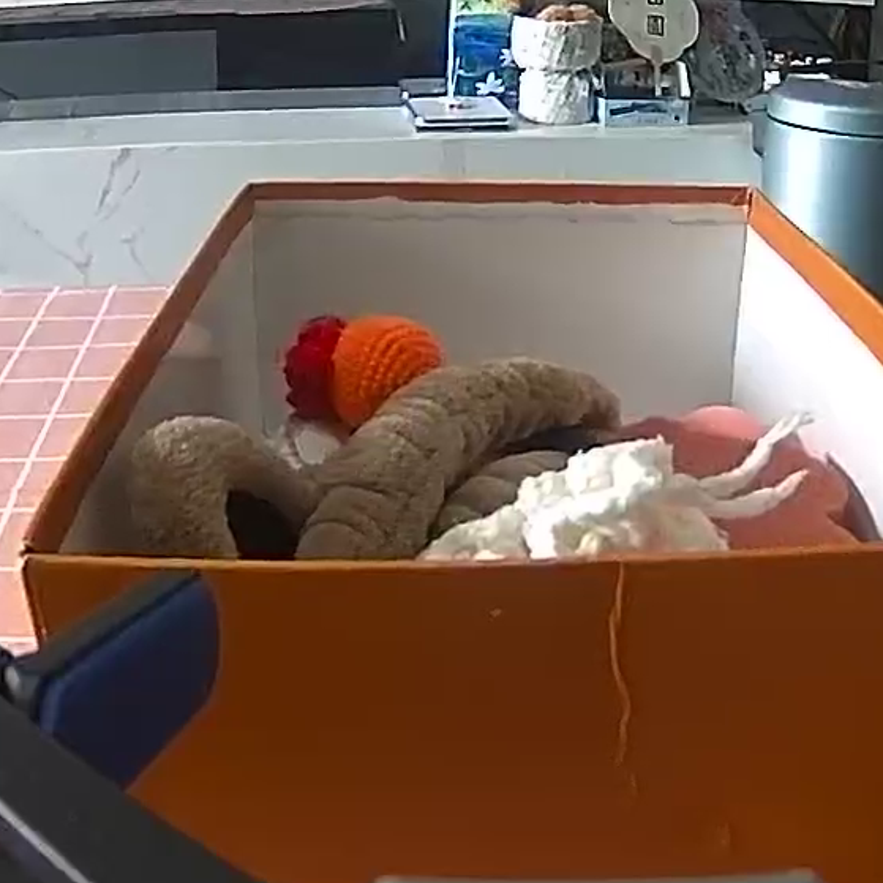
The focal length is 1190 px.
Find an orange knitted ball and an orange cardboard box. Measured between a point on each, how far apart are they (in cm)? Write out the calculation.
Orange knitted ball: pixel (379, 340), depth ≈ 38.1 cm
Orange cardboard box: pixel (721, 711), depth ≈ 20.7 cm
Offset across the image ≈ 11.3 cm
Depth offset = 38.1 - 20.7 = 17.4 cm
Straight-line distance = sqrt(offset across the image^2 + depth offset^2) = sqrt(11.3^2 + 17.4^2) = 20.7 cm
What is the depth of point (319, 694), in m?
0.20
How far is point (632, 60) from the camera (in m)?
1.79
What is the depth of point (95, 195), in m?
1.55
